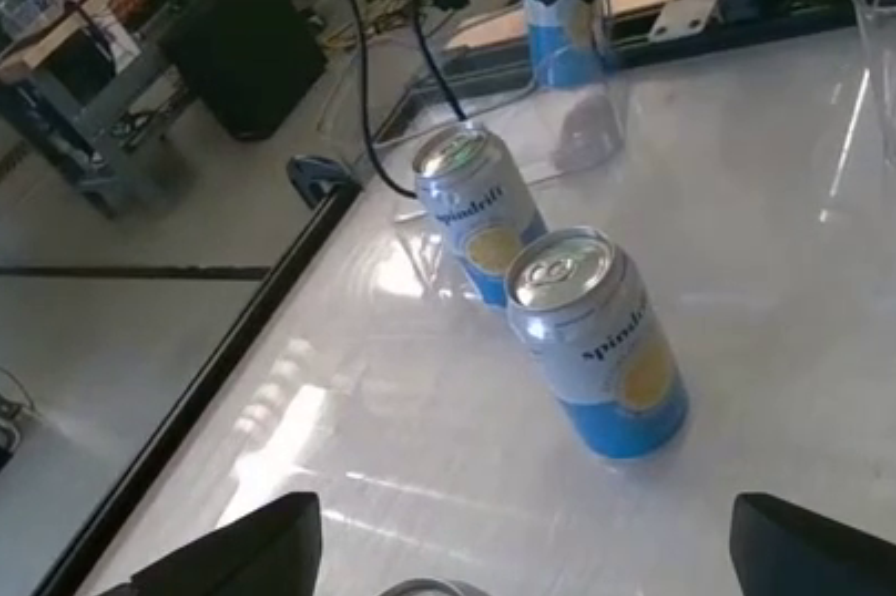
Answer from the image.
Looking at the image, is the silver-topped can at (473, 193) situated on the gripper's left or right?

left

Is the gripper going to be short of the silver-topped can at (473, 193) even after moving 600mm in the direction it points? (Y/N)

N

